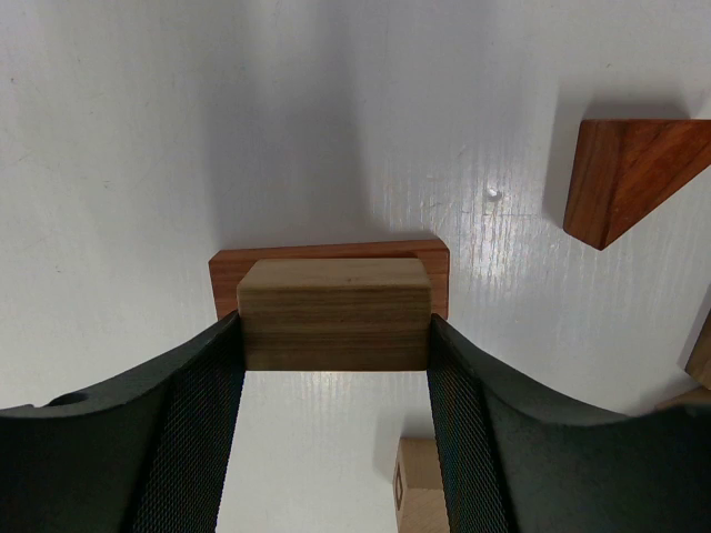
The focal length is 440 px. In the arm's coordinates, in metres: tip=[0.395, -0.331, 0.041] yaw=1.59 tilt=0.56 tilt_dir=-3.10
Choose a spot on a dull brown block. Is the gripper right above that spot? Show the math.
Dull brown block: pixel (633, 163)
Going straight down, the gripper lands at: (336, 321)
Error right in the picture ≈ 0.093 m
Error up in the picture ≈ 0.054 m
Picture right, in the arm's axes = (cos(yaw), sin(yaw)) = (cos(1.59), sin(1.59)) = (-0.019, 1.000)
Picture up, in the arm's axes = (-sin(yaw), cos(yaw)) = (-1.000, -0.019)
Move = error right · picture right + error up · picture up = 0.093 · (-0.019, 1.000) + 0.054 · (-1.000, -0.019) = (-0.056, 0.092) m
Target = tip + move = (0.395, -0.331) + (-0.056, 0.092) = (0.339, -0.239) m
Distance to move = √((-0.056)² + 0.092²) = 0.108 m
Lined up (within 0.02 m)? 0.108 ≥ 0.02, so no
